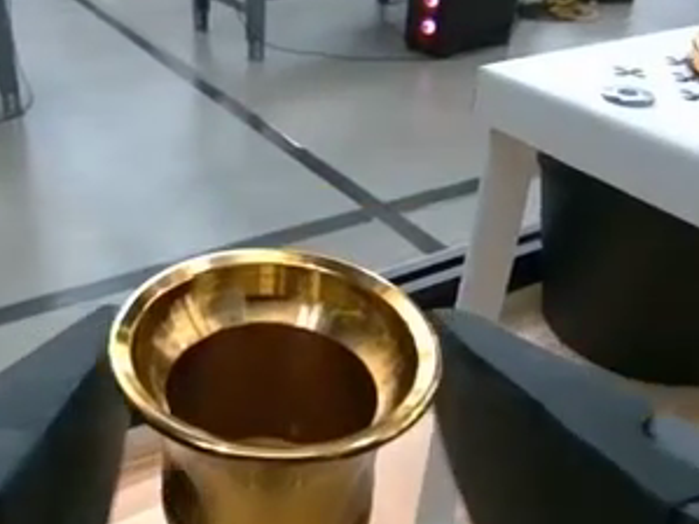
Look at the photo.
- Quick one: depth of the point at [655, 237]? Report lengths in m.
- 0.306m
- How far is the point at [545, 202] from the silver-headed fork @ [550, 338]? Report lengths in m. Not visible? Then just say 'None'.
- None
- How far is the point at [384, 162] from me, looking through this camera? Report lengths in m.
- 2.724m
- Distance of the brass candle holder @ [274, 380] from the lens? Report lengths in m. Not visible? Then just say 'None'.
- 0.102m
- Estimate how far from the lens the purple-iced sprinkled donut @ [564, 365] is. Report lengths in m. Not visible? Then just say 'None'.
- None
